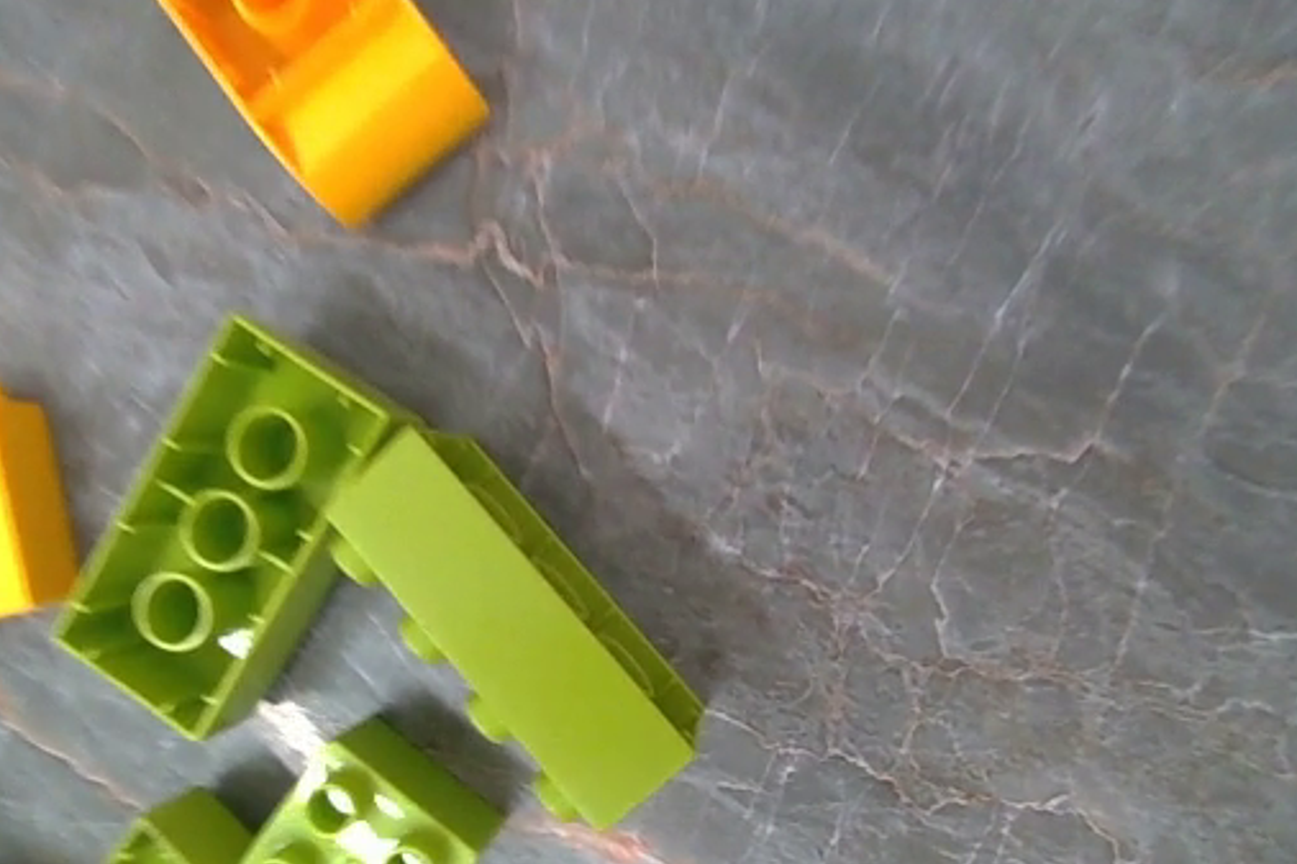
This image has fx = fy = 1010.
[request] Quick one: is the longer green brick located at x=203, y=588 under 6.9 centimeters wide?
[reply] yep
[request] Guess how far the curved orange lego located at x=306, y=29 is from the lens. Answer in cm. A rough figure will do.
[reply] 16 centimeters
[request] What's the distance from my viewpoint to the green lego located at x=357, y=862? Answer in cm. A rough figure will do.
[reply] 17 centimeters
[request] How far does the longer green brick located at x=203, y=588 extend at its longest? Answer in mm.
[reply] 65 millimeters
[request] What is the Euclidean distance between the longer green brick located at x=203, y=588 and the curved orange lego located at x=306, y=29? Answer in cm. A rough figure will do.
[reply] 9 centimeters
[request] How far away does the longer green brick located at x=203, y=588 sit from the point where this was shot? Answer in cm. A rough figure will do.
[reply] 16 centimeters
